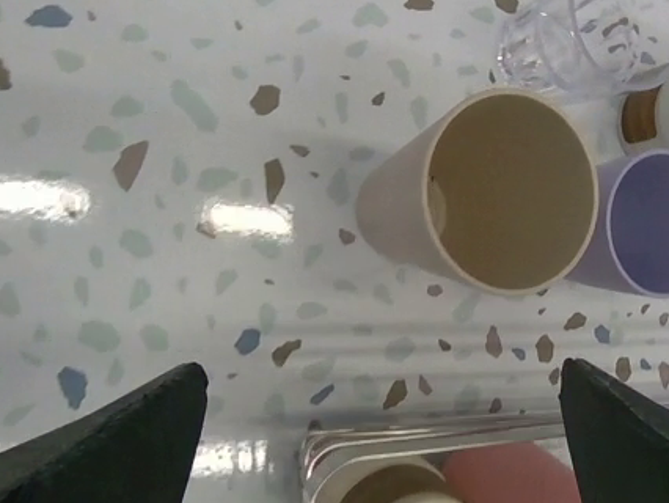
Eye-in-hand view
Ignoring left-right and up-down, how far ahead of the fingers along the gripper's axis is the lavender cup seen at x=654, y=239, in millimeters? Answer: About 171 millimeters, forward only.
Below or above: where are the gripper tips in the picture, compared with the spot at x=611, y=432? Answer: In the picture, the gripper tips are above the spot at x=611, y=432.
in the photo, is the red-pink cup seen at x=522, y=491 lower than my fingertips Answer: Yep.
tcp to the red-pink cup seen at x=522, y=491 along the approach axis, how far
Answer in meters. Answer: 0.035 meters from the fingertips.
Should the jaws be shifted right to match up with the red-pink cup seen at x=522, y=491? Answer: Yep.
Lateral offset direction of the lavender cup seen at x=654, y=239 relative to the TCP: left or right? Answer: Pretty sure it's right.
